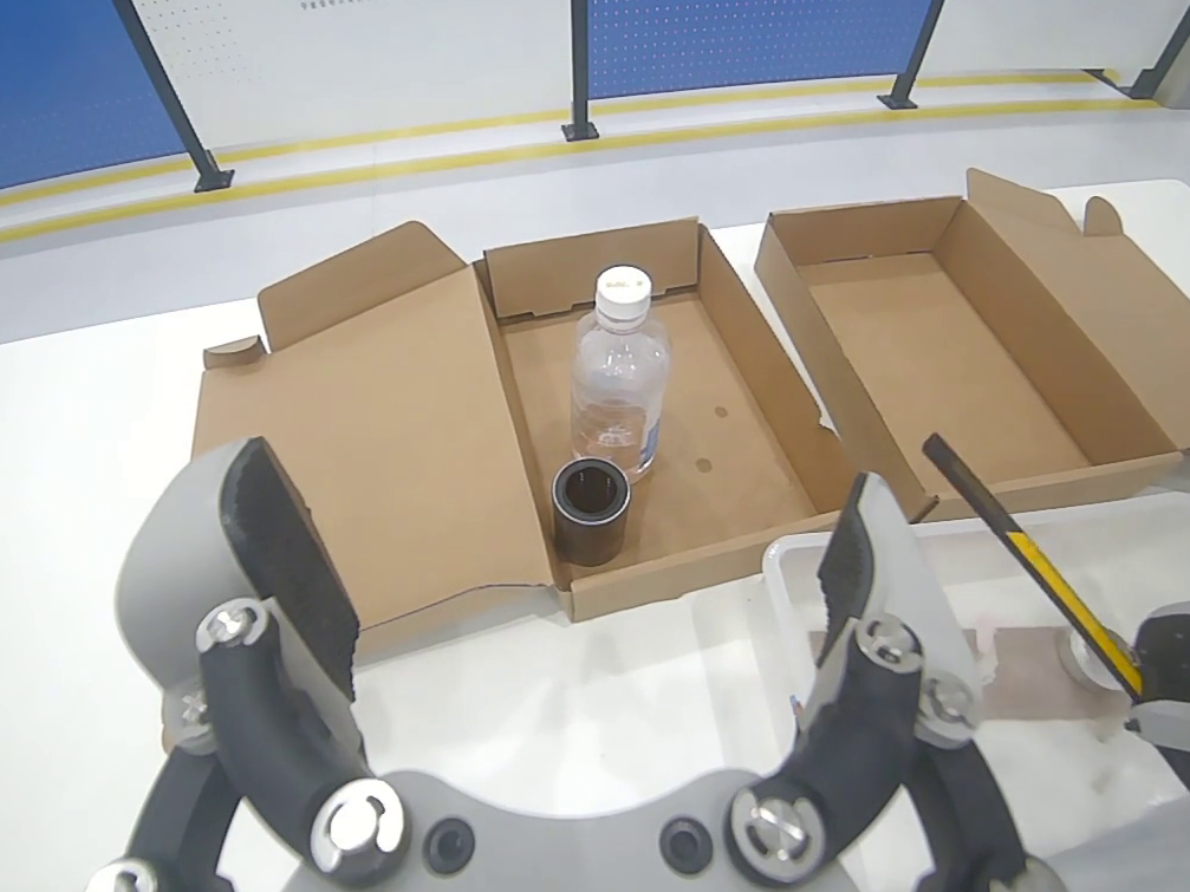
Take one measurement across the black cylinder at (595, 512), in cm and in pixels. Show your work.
Physical size: about 4.5 cm
Edge pixels: (554, 512), (626, 512)
Apparent size = 626 - 554 = 72 px
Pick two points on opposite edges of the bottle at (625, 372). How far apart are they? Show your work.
Physical size: about 5.9 cm
Edge pixels: (572, 365), (667, 378)
Apparent size = sqrt((667 - 572)^2 + (378 - 365)^2) = 96 px
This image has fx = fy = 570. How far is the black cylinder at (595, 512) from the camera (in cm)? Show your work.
Depth = focal length * physical size / apparent size = 570 * 4.5 / 72 = 35.6 cm
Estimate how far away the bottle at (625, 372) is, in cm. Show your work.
Depth = focal length * physical size / apparent size = 570 * 5.9 / 96 = 35.0 cm
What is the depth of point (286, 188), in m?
2.170
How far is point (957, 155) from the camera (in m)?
2.218
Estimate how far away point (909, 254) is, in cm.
59.5
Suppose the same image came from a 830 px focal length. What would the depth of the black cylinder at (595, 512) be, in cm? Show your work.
Depth = focal length * physical size / apparent size = 830 * 4.5 / 72 = 51.9 cm
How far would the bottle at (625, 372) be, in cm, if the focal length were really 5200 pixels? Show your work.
Depth = focal length * physical size / apparent size = 5200 * 5.9 / 96 = 319.6 cm
